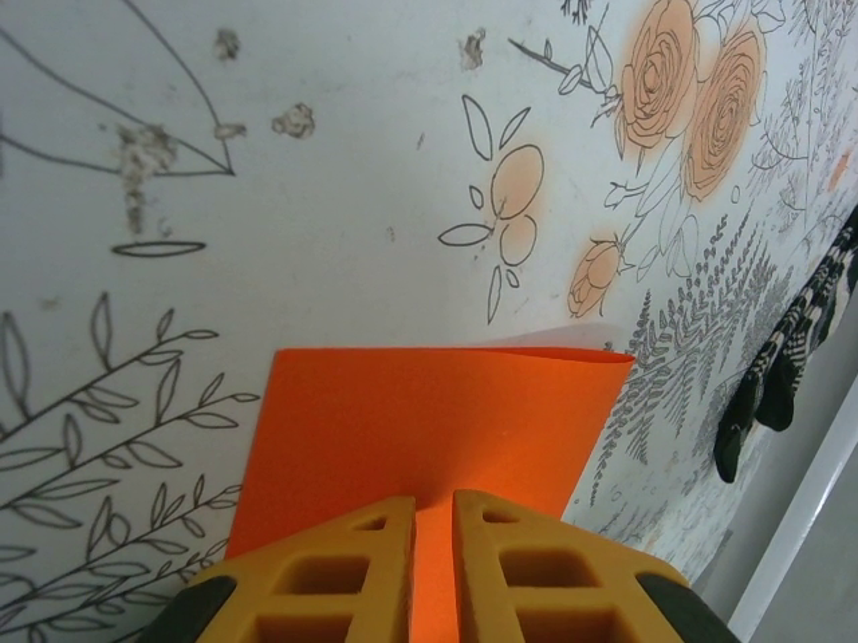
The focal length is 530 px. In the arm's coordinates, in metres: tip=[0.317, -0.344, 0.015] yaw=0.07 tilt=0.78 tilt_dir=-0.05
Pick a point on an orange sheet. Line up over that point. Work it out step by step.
Orange sheet: at (365, 425)
Going straight down, the gripper lands at: (422, 508)
Offset right in the image ≈ -0.010 m
Offset up in the image ≈ 0.026 m
Image right, in the arm's axes = (cos(yaw), sin(yaw)) = (cos(0.07), sin(0.07)) = (0.998, 0.070)
Image up, in the arm's axes = (-sin(yaw), cos(yaw)) = (-0.070, 0.998)
Move = offset right × image right + offset up × image up = -0.010 × (0.998, 0.070) + 0.026 × (-0.070, 0.998) = (-0.012, 0.025) m
New position = tip + move = (0.317, -0.344) + (-0.012, 0.025) = (0.305, -0.319) m
Length of the move = √((-0.012)² + 0.025²) = 0.028 m
Lined up before moving (within 0.02 m)? 0.028 ≥ 0.02, so no
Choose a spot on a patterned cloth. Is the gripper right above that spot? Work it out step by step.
Patterned cloth: at (809, 334)
Going straight down, the gripper lands at: (422, 508)
Offset right in the image ≈ 0.308 m
Offset up in the image ≈ -0.096 m, after correcting for the viewing angle (in raw pixels, the point is above the landing spot)
Image right, in the arm's axes = (cos(yaw), sin(yaw)) = (cos(0.07), sin(0.07)) = (0.998, 0.070)
Image up, in the arm's axes = (-sin(yaw), cos(yaw)) = (-0.070, 0.998)
Move = offset right × image right + offset up × image up = 0.308 × (0.998, 0.070) + (-0.096) × (-0.070, 0.998) = (0.314, -0.074) m
New position = tip + move = (0.317, -0.344) + (0.314, -0.074) = (0.631, -0.418) m
Length of the move = √(0.314² + (-0.074)²) = 0.323 m
Lined up (within 0.02 m)? 0.323 ≥ 0.02, so no
